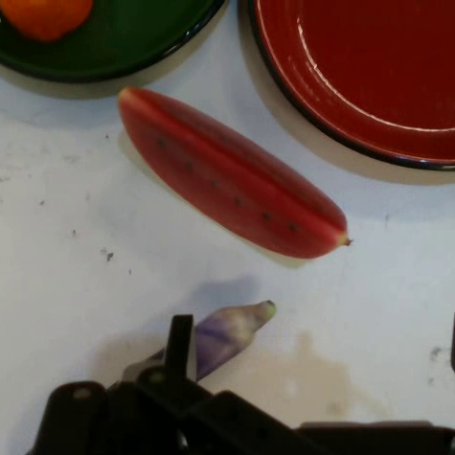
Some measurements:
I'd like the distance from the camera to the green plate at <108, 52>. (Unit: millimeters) 404 millimeters.
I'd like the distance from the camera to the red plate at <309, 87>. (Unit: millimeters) 375 millimeters.
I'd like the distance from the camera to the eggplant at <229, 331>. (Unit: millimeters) 351 millimeters.
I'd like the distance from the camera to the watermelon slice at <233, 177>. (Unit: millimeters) 321 millimeters.
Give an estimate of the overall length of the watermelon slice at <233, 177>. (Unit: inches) 5.8 inches.
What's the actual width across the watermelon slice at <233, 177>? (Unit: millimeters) 58 millimeters.
